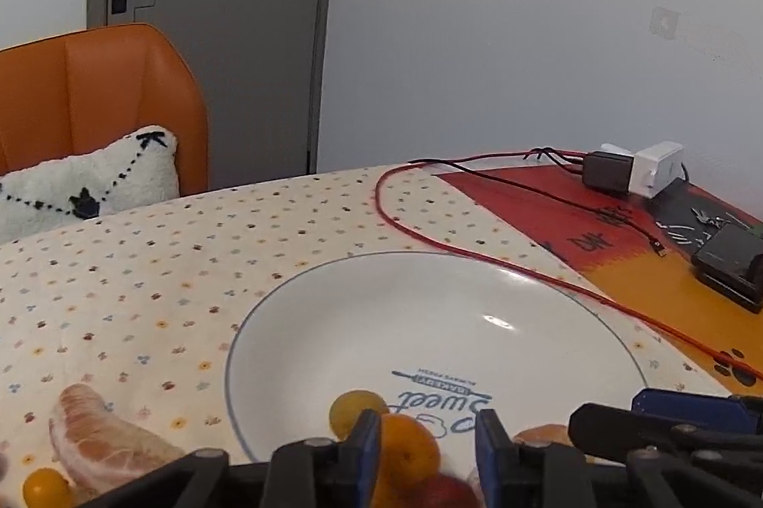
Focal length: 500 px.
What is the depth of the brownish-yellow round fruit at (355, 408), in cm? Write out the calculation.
Actual span ≈ 2.7 cm
Opposite edges: (329, 424), (378, 395)
Span in the image = √((378 - 329)² + (424 - 395)²) = 57 px
Distance = focal length · actual span / span in the image = 500 · 2.7 / 57 = 23.7 cm
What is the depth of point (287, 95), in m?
1.782
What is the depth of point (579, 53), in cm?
89.0
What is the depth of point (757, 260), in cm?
46.8
